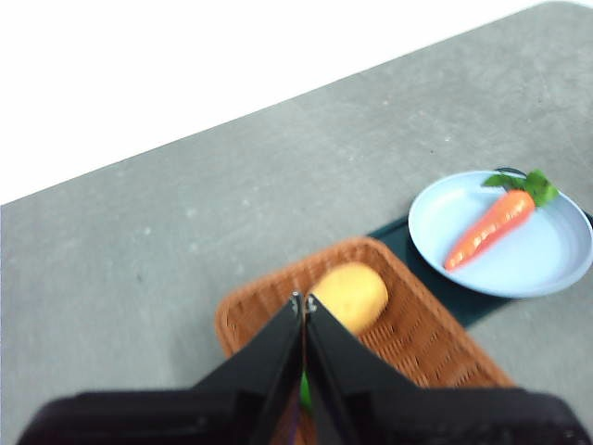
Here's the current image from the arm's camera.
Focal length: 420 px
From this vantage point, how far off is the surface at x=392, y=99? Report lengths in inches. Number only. 30
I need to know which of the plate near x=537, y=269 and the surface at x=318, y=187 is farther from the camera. surface at x=318, y=187
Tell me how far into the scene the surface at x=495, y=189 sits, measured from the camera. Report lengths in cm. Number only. 56
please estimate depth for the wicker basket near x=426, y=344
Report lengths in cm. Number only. 40
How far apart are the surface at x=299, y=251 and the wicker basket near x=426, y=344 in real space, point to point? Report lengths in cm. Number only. 21
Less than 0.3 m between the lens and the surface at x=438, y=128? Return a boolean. false
